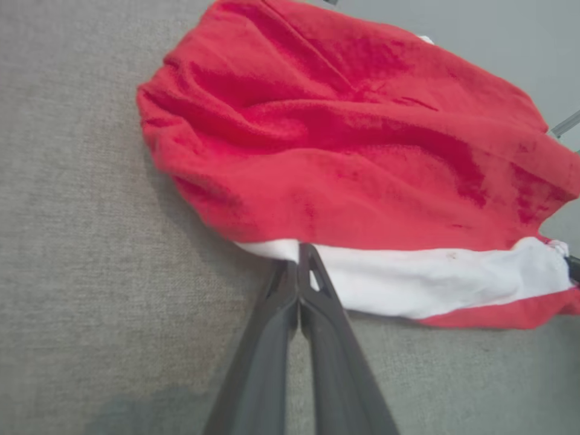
- So how far is the point at 301,363 from the point at 447,323? I need it in centimetres. Use a full sentence.
- The distance from the point at 301,363 to the point at 447,323 is 8.7 centimetres.
- Distance from camera: which is greater, the point at 447,323 or the point at 43,236? Use a full sentence.
- Of the point at 447,323 and the point at 43,236, the one sitting further away is the point at 447,323.
- Guess how far the point at 301,363 is from the lens. I need it in centimetres. Use a full sentence.
- The point at 301,363 lies at roughly 12.1 centimetres from the camera.
